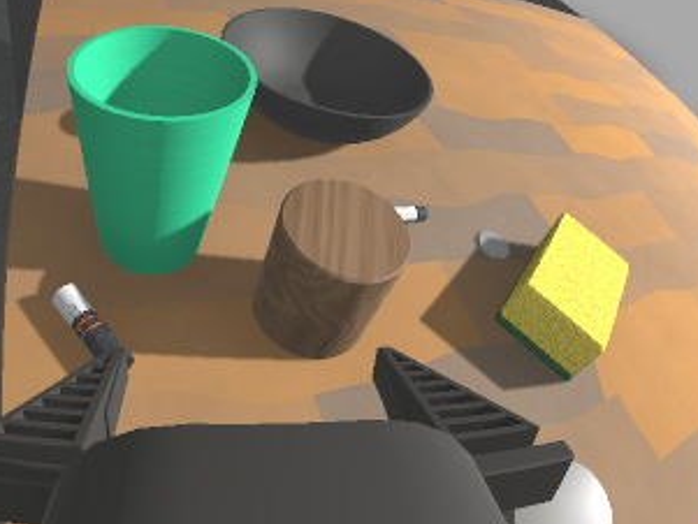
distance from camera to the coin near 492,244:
36.4cm
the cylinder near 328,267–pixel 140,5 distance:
40.7cm
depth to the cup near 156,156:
18.9cm
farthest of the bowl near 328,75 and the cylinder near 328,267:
The bowl
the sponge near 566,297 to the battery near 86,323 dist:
26.3cm
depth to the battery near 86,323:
21.4cm
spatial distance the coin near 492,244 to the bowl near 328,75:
20.0cm
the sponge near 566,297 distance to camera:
29.8cm
